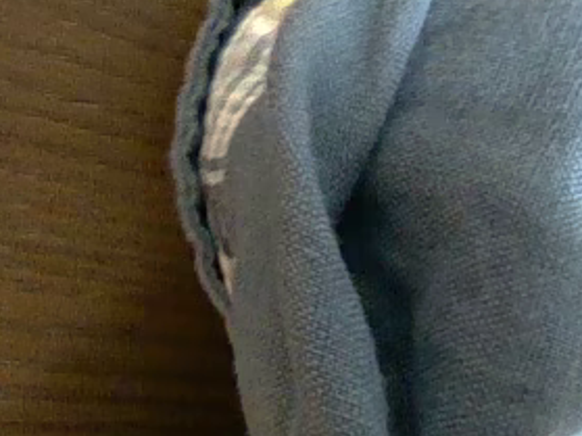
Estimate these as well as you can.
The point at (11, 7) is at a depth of 0.097 m.
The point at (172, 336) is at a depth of 0.112 m.
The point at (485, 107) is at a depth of 0.083 m.
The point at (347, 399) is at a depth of 0.069 m.
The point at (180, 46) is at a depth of 0.108 m.
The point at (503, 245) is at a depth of 0.078 m.
